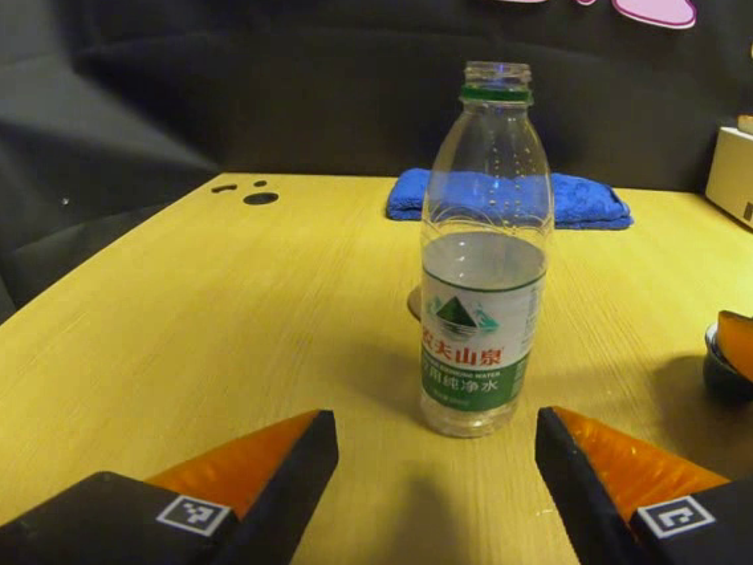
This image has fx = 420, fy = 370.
<question>Is a gripper opening of 100 mm wide enough to fit around the bottle? Answer yes or no.</question>
<answer>yes</answer>
<question>i need to know: does the blue cloth @ x=590, y=207 go farther from the camera or closer to the camera when it's moved to the bottle?</question>
<answer>closer</answer>
